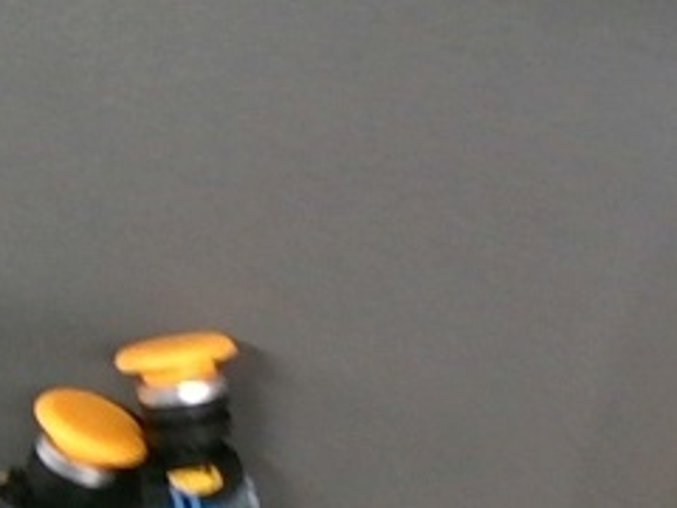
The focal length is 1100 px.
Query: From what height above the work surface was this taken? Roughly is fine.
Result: ~369 millimeters.
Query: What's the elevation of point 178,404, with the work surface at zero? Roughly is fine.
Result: ~28 millimeters.
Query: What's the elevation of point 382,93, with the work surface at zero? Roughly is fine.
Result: ~0 millimeters.
